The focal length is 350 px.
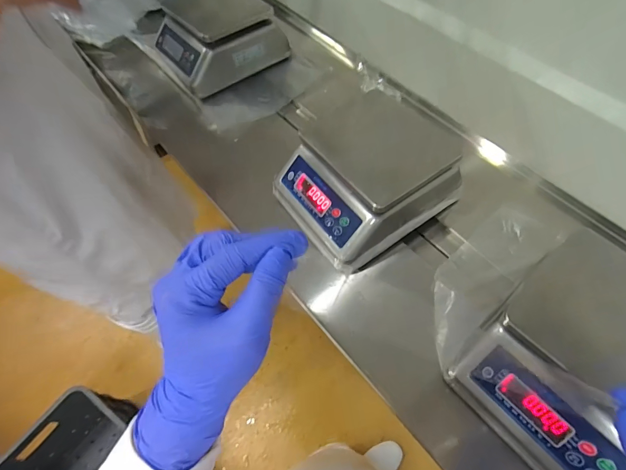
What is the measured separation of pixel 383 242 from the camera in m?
0.59

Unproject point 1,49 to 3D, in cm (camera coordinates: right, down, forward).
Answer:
(-51.3, -30.9, 64.4)

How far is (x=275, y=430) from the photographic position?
50.43 inches

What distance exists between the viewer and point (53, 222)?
757mm

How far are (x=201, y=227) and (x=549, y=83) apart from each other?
4.794 feet

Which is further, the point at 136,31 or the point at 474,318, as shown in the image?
the point at 136,31

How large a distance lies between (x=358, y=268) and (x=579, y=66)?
4.184 feet

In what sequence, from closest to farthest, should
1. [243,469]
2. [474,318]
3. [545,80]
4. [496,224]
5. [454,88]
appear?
[474,318], [496,224], [243,469], [545,80], [454,88]

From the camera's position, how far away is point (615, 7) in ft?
3.29

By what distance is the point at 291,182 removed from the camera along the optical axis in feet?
2.10

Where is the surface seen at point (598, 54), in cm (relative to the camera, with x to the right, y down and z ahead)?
(97.4, -61.6, 109.6)

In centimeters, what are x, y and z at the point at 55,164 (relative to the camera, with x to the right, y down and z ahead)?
(-49.5, -13.7, 74.1)

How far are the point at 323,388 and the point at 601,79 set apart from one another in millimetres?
1486

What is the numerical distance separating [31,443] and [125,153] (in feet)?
3.13

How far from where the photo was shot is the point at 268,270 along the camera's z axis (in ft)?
0.66

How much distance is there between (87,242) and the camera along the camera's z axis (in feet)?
2.70

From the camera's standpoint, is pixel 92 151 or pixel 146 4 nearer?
pixel 92 151

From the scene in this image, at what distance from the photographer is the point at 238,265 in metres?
0.20

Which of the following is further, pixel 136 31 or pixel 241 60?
pixel 136 31

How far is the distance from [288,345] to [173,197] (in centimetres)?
69.6

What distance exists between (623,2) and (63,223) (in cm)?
161.3

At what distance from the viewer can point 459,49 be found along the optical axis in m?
1.65

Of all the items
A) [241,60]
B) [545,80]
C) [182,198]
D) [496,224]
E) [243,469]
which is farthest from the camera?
[545,80]
